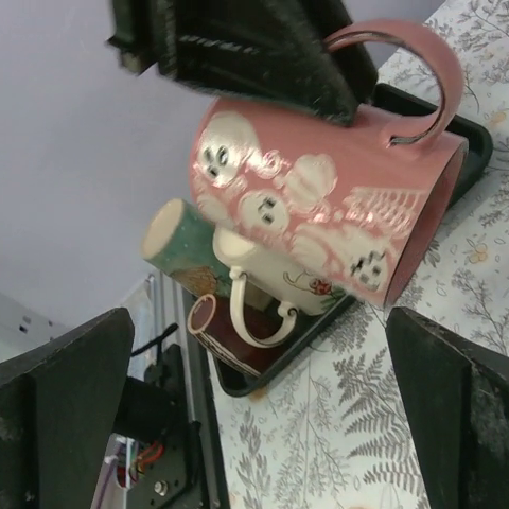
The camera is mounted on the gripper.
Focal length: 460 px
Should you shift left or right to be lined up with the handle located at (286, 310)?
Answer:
Right, no doubt.
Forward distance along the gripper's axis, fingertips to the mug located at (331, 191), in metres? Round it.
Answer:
Around 0.06 m forward.
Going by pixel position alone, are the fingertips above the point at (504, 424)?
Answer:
Yes.
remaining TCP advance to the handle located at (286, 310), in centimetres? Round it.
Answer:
I'd say 16 cm.
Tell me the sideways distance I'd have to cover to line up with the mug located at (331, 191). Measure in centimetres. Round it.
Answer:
Roughly 3 cm to the right.
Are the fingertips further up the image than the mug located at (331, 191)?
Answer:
No.
